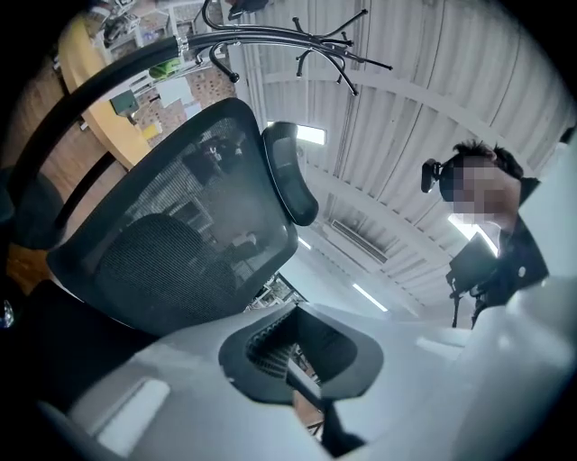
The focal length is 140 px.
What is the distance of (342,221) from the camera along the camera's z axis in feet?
8.86

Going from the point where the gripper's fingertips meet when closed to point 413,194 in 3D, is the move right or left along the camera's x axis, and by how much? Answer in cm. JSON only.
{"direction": "right", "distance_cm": 153.0}

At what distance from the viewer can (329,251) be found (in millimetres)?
3385

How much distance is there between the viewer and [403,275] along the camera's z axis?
2236 mm

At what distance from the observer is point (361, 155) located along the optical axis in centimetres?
157.9

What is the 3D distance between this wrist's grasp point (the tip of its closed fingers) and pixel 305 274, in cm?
385.9

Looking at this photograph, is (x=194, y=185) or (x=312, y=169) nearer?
(x=194, y=185)

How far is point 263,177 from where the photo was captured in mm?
330

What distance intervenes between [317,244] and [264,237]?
10.822ft

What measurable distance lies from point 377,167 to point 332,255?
2.38 metres

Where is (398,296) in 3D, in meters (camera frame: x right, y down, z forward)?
(2.334, 1.403, 2.397)

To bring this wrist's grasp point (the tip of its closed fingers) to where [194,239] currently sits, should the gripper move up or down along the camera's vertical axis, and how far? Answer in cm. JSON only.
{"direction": "up", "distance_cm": 4.2}

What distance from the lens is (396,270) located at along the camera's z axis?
2.32 m

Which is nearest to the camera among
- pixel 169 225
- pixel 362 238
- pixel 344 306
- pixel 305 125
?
pixel 169 225

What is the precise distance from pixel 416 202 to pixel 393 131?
926mm

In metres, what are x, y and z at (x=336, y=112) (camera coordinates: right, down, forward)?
(0.589, -1.580, 1.400)

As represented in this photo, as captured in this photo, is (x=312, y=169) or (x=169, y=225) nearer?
(x=169, y=225)

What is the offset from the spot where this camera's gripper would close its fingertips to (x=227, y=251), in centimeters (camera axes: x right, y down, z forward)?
(-15.4, -1.1, 18.2)

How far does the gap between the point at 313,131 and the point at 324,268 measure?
10.778ft

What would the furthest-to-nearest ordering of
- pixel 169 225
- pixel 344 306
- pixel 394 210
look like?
pixel 344 306
pixel 394 210
pixel 169 225

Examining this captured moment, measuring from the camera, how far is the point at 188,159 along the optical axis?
0.599 ft

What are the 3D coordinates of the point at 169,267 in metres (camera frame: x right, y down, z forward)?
(-0.218, 0.063, 0.193)

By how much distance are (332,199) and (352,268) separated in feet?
5.63

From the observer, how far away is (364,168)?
66.01 inches

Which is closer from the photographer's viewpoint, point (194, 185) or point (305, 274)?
point (194, 185)

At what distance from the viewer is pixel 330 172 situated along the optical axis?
2164 mm

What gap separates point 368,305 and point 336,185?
3.18 metres
